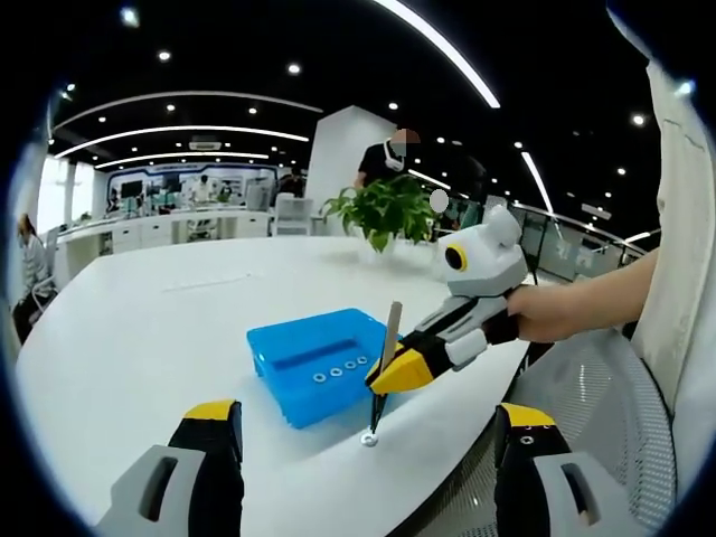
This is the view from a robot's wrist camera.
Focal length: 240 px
**As seen in the photo, which lies farther from the camera: the table near (x=324, y=481) or the point at (x=231, y=150)?**
That's the point at (x=231, y=150).

**The point at (x=395, y=451) — depth?**
I'd estimate 0.6 ft.

**I need to know which of the point at (x=303, y=168) and the point at (x=347, y=130) is farther from the camera.**
The point at (x=303, y=168) lies farther out.

**Give me the depth of the point at (x=332, y=340).**
About 1.1 ft from the camera.

**How far from the camera would you say the point at (x=271, y=218) is?**
It's 8.5 ft away.

**So how far away from us is the point at (x=341, y=137) in this picture?**
About 9.2 ft.

